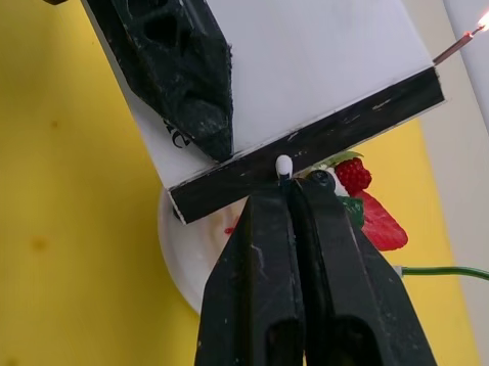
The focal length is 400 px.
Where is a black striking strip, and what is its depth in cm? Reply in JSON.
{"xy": [315, 147], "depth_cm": 11.4}
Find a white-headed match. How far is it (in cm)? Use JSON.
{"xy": [283, 165], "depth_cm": 10.8}
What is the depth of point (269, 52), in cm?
11.1
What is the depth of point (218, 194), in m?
0.112
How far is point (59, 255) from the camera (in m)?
0.177
